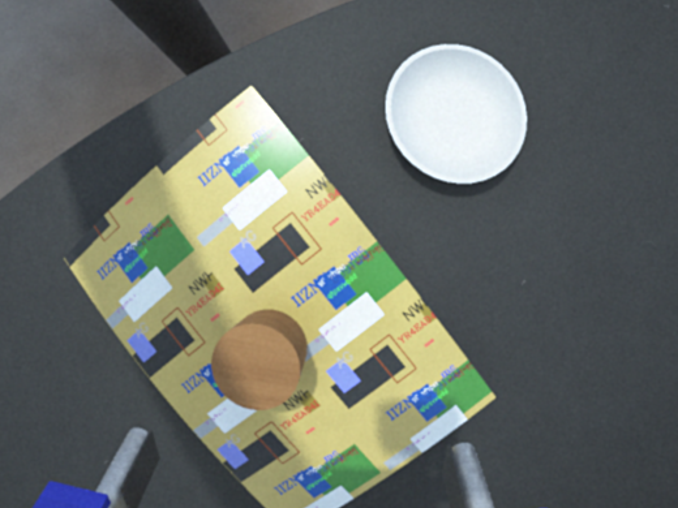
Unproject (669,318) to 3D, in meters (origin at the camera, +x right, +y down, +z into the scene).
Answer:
(0.255, 0.048, 0.278)

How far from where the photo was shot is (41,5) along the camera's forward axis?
0.462 metres

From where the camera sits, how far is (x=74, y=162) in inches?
10.98

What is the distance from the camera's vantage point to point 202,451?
286 millimetres

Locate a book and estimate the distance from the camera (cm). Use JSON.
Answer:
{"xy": [301, 262], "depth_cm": 25.3}

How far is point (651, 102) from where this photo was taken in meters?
0.271

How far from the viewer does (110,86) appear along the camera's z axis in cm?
78.0

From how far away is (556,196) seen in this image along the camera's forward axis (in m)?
0.276

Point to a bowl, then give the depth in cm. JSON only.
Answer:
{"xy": [455, 113], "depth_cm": 27.1}

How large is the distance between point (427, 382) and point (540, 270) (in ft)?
0.353

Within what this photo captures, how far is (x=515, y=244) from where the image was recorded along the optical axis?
27.7 cm

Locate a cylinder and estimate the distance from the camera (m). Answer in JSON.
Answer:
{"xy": [260, 360], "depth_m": 0.212}

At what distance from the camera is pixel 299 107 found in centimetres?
27.6

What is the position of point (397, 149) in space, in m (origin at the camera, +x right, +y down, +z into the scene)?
(0.037, -0.066, 0.276)

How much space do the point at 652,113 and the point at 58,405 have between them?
0.510 metres
